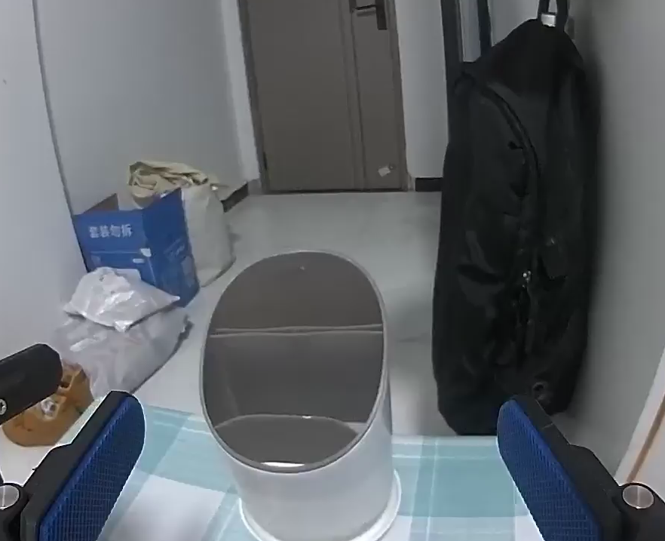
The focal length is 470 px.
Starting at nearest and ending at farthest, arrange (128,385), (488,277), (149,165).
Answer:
(488,277)
(128,385)
(149,165)

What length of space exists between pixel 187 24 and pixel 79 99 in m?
0.86

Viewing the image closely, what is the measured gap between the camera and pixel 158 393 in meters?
1.09

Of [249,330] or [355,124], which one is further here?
[355,124]

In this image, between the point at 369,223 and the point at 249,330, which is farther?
the point at 369,223

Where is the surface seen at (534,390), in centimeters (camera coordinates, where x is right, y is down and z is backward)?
(20.1, 11.9, -42.1)

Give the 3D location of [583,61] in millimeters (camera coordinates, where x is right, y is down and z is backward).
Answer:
(253, -208, -382)

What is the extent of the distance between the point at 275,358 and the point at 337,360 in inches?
1.48

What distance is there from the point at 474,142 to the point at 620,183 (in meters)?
0.14

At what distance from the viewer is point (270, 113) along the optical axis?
2.49 meters

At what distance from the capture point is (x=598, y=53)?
34.0 cm

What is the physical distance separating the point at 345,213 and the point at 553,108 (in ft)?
6.21

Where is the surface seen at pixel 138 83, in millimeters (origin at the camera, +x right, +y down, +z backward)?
(-758, -732, -1603)

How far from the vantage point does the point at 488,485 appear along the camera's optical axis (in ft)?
1.01

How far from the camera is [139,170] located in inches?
59.96

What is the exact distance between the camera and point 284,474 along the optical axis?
0.22 meters

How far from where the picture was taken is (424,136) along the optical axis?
2.35 m

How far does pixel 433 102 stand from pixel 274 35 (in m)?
0.93

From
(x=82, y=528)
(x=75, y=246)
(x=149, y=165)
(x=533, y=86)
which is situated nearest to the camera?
(x=82, y=528)

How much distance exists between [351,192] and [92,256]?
5.130 feet

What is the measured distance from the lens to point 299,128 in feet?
8.18

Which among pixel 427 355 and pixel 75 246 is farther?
pixel 75 246

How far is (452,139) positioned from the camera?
50.7 centimetres
